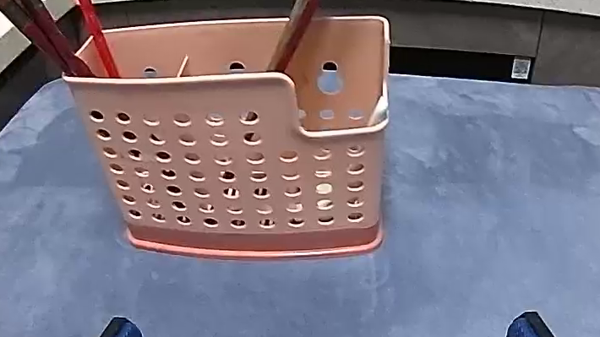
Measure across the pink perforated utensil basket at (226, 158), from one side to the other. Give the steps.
Physical size ≈ 15.9 cm
Opposite edges: (225, 20), (233, 257)
Size in the image = √((233 - 225)² + (257 - 20)²) = 237 px
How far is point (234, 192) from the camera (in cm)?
32.3
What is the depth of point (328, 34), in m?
0.306
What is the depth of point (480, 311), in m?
0.319
